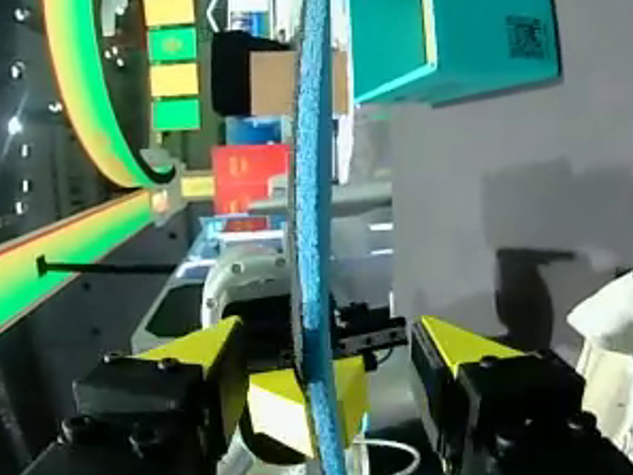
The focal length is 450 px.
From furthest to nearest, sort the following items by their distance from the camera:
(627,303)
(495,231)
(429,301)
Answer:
(429,301)
(495,231)
(627,303)

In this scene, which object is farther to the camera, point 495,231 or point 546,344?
point 495,231

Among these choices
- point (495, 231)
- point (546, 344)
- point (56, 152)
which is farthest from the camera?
point (56, 152)

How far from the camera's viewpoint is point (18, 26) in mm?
5552

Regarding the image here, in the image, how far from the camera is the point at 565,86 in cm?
37.5

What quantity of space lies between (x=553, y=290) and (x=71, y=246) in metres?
8.152

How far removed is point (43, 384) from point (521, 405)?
881.2cm

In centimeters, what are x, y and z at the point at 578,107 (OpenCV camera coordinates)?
(24.9, -11.4, 36.3)

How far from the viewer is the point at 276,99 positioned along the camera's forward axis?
4.831 meters

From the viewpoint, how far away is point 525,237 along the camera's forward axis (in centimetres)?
49.0

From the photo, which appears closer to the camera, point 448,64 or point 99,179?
point 448,64

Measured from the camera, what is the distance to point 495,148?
0.539 meters

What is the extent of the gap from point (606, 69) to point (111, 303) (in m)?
8.221

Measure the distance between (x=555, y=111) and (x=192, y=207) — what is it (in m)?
8.507

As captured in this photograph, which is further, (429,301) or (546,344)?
(429,301)

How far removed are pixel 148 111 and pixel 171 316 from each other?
153.23 inches

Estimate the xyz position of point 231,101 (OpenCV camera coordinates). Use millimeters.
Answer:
(-1077, -1681, 5390)

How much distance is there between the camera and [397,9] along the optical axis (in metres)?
0.686

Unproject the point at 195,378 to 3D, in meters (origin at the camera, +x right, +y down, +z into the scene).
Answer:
(-0.027, 0.032, 0.096)

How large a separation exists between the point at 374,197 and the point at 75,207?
263.33 inches

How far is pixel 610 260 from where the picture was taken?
0.344 metres

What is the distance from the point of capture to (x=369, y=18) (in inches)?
26.91

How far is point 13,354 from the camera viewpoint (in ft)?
20.017
